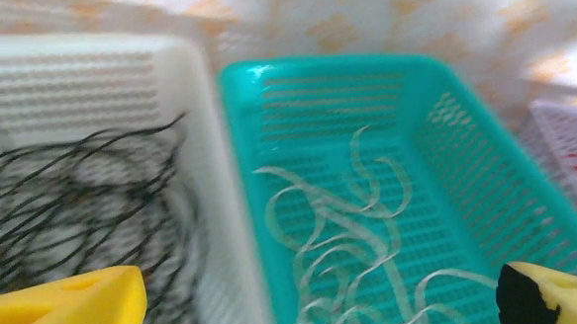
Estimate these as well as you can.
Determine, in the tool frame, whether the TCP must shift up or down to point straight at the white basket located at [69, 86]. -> down
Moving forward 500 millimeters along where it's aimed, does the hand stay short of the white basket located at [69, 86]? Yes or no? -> No
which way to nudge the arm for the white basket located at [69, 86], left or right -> left
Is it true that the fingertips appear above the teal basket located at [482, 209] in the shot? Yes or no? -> No
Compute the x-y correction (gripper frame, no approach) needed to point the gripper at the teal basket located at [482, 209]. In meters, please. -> right by 0.165, down by 0.159
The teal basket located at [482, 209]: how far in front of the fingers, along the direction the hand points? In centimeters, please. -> 25.2
